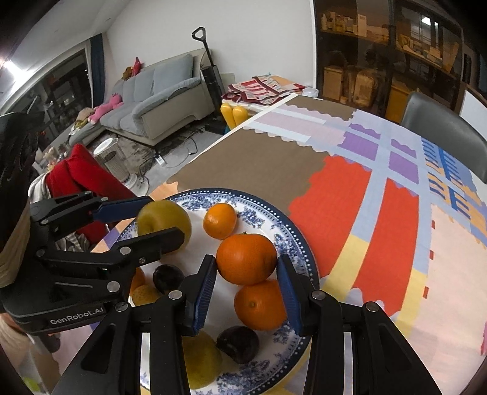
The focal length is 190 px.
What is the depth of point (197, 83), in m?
1.49
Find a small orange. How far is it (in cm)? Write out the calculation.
Pixel: (246, 257)
Edges: (246, 233), (246, 285)
Size in the image = 285 − 233 = 52 px
Physical size ≈ 3.4 cm
Distance = focal length × physical size / size in the image = 190 × 3.4 / 52 = 12.4 cm
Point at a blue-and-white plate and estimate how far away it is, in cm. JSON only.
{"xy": [281, 347], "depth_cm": 10.8}
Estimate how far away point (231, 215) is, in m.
0.17
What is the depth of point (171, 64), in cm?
151.0
